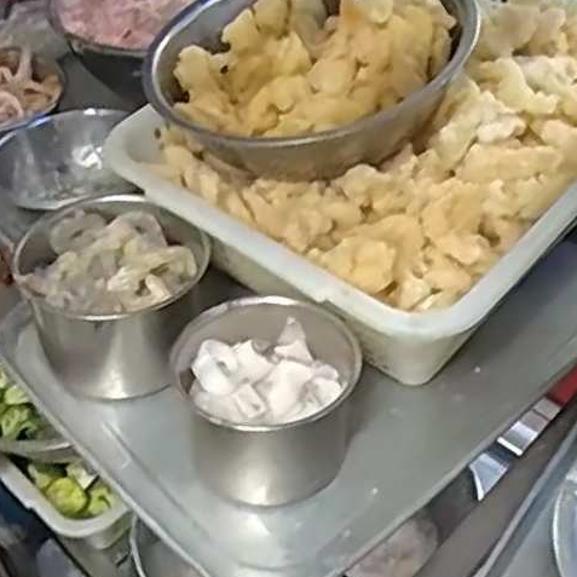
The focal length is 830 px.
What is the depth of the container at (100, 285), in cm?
64.7
